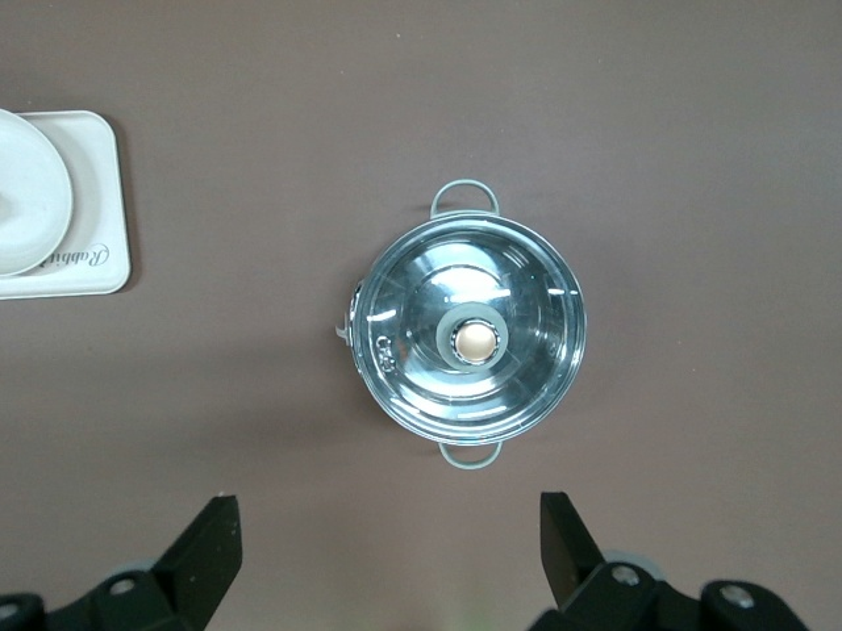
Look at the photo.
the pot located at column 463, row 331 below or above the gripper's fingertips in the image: above
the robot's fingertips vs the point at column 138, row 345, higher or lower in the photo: lower
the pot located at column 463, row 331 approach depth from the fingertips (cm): 31
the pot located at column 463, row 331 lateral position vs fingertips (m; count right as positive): 0.05
